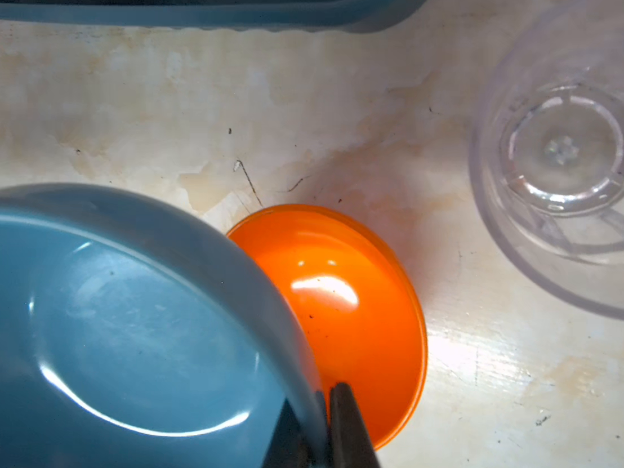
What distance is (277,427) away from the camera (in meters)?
0.084

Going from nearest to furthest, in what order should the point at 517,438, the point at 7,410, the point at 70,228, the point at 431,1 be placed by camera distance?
the point at 70,228, the point at 7,410, the point at 431,1, the point at 517,438

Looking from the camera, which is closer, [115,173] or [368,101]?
[368,101]

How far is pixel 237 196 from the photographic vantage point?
24.6 cm

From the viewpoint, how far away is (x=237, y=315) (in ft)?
0.231

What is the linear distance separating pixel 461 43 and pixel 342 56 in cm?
6.3

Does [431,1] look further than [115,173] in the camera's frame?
No

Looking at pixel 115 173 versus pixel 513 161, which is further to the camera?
pixel 115 173

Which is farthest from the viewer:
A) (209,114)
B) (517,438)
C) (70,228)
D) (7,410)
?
(209,114)

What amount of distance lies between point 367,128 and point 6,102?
0.312m

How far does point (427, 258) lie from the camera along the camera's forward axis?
207 mm

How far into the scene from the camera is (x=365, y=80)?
201 mm

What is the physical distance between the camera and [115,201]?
3.13 inches

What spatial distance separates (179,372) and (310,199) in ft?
0.413

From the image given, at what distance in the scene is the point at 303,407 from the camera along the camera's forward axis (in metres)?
0.077

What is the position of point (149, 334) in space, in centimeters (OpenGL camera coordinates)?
(-4.9, -2.8, -12.0)

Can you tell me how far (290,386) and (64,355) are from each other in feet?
0.293

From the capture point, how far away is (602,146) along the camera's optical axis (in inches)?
6.56

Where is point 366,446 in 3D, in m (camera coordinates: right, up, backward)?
(0.010, -0.037, -0.076)

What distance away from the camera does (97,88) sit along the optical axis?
0.274 meters

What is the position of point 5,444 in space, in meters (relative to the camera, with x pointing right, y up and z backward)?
(-0.091, -0.058, -0.123)

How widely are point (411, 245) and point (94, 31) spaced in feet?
0.862

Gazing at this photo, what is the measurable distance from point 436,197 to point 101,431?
6.63 inches
